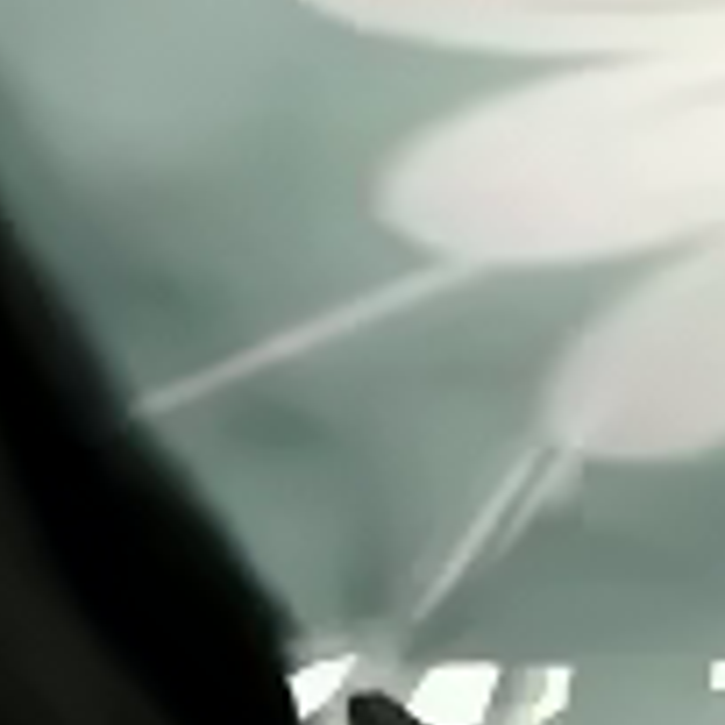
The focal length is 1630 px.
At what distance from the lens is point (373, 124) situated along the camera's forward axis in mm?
148

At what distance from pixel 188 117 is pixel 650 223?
0.04 meters

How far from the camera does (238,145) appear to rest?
0.511ft

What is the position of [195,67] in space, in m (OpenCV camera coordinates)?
(-0.016, -0.028, 0.152)

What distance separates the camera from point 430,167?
149 mm

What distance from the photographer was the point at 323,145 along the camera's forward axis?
0.15 m

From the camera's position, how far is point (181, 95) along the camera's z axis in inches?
6.11

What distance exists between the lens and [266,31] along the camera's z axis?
0.15 m

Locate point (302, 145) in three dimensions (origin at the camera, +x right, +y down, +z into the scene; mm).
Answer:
(-6, -20, 153)

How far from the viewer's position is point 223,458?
0.600 ft

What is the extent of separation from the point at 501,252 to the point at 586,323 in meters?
0.01

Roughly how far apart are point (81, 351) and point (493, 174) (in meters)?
0.06

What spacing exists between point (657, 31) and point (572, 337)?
1.24 inches

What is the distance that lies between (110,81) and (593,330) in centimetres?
5.2

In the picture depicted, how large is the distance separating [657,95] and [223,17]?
0.04 m

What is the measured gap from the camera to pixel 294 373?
0.17 m

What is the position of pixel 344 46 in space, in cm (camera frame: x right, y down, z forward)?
(-0.2, -2.8, 14.4)

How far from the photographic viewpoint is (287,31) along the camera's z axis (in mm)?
146
